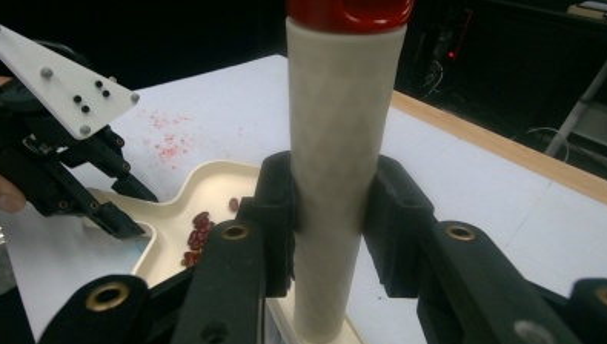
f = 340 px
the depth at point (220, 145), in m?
0.415 meters.
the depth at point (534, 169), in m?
0.456 meters.
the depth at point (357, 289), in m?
0.271 meters.
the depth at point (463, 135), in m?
0.512 meters.
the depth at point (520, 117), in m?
1.649 meters.
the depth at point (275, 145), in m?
0.424 meters.
